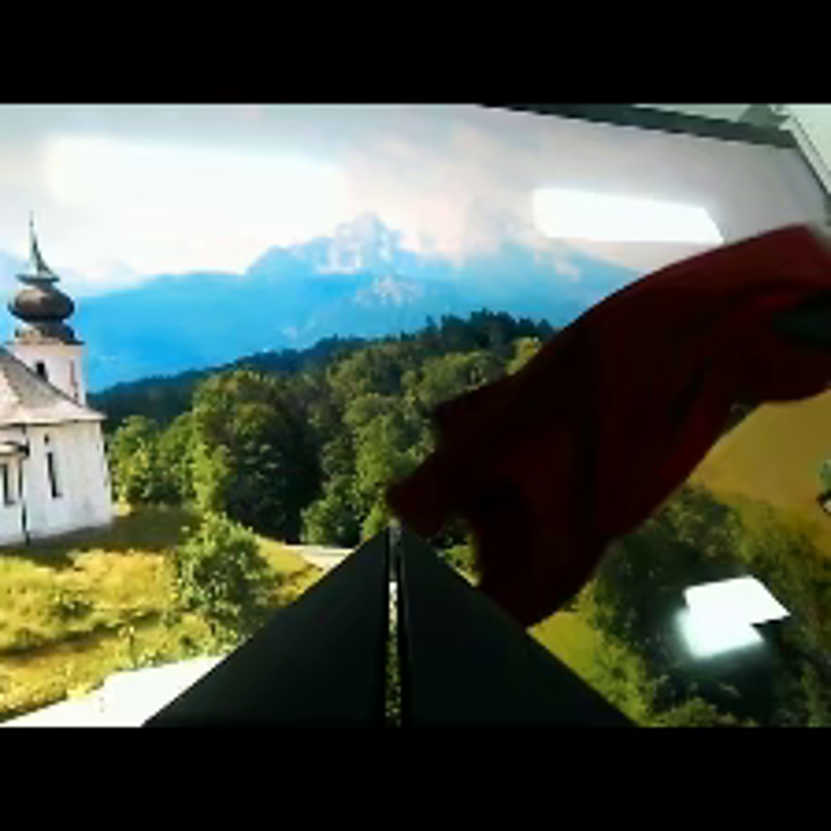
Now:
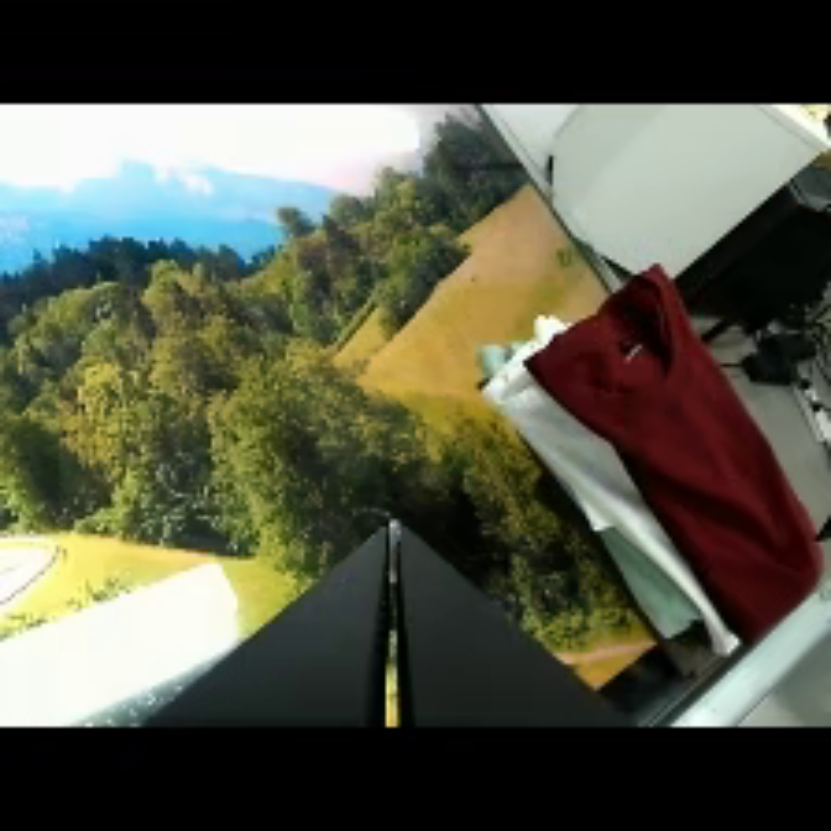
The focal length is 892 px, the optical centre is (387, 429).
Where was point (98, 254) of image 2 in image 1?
[476, 324]
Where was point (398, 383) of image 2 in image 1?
[719, 481]
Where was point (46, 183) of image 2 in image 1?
[443, 257]
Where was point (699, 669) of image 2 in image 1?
out of view
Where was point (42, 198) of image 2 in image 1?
[439, 270]
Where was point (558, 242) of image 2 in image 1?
out of view
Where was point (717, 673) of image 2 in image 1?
out of view
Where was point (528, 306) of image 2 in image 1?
out of view
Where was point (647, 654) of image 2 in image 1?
out of view
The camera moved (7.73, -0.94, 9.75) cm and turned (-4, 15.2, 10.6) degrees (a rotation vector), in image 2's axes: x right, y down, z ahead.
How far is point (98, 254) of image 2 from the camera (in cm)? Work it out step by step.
Same point in image 1: (476, 324)
Lens distortion: small
With the camera's turn undone = (476, 324) rotated by (4, -15.2, -10.6) degrees = (211, 266)
Parallax in x = 211 − 98 = 113 px
Pixels from centre = 211 − 387 = -176 px
Depth = (focal length × move right − pixels from centre × move ahead) ÷ parallax = (892 × 7.73 − (-176) × 9.75) ÷ 113 = (6895.16 − (-1716)) ÷ 113 = 8611.16 ÷ 113 = 76.2 cm
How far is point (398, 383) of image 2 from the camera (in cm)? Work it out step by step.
Same point in image 1: (719, 481)
Lens distortion: small
With the camera's turn undone = (719, 481) rotated by (4, -15.2, -10.6) degrees = (468, 380)
Parallax in x = 468 − 398 = 70 px
Pixels from centre = 468 − 387 = 81 px
Depth = (focal length × move right − pixels from centre × move ahead) ÷ parallax = (892 × 7.73 − 81 × 9.75) ÷ 70 = (6895.16 − 789.75) ÷ 70 = 6105.41 ÷ 70 = 87.2 cm
